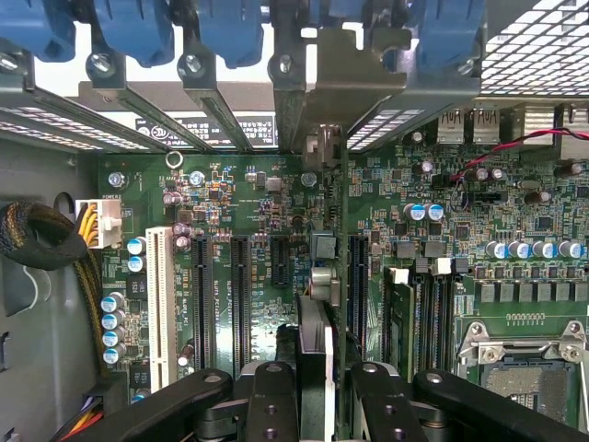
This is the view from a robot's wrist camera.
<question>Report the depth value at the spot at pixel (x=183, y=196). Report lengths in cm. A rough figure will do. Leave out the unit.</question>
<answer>19</answer>
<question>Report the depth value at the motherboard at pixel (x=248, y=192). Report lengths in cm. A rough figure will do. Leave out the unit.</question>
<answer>19</answer>
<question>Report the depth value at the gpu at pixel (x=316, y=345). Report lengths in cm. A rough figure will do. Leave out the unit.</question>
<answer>12</answer>
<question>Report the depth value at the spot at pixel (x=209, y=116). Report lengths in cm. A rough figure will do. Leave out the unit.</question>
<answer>11</answer>
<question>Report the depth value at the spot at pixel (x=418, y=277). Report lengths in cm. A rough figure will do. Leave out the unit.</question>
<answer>18</answer>
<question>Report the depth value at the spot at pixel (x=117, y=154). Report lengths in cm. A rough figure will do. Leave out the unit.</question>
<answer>19</answer>
